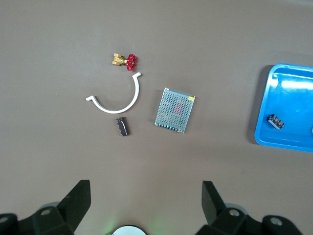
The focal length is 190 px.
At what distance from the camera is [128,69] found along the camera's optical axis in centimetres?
59.2

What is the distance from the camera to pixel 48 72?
2.082 feet

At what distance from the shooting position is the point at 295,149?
2.060 feet

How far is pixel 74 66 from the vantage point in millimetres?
629

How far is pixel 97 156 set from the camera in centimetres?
67.7

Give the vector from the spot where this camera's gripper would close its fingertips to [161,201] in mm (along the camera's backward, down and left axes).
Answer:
(-531, 237, -23)

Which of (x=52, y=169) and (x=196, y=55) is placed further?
(x=52, y=169)

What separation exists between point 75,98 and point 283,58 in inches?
27.33

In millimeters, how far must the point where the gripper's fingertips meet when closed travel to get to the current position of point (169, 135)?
493

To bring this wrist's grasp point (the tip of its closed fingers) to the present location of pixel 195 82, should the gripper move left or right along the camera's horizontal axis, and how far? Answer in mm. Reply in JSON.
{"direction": "right", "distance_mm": 133}

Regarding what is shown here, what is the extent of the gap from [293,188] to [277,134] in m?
0.213

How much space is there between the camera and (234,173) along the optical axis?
0.669m

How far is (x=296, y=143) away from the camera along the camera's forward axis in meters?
0.631

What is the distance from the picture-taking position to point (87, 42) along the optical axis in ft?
2.019

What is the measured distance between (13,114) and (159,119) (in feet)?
1.688

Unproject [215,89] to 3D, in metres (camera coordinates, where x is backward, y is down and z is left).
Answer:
(-0.624, -0.098, -0.189)

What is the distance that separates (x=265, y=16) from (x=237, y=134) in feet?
1.250

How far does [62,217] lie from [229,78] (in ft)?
2.026

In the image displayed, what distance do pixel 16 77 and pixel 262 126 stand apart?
85.4 centimetres

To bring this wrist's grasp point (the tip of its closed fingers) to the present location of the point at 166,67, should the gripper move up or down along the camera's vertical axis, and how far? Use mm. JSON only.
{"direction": "up", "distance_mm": 231}

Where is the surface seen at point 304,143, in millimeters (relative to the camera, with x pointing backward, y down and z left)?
(-632, 79, -491)

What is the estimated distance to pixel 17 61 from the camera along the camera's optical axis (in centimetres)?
63.2

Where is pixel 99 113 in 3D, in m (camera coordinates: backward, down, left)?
(-0.652, -0.020, 0.200)

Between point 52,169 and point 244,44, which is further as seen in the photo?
point 52,169
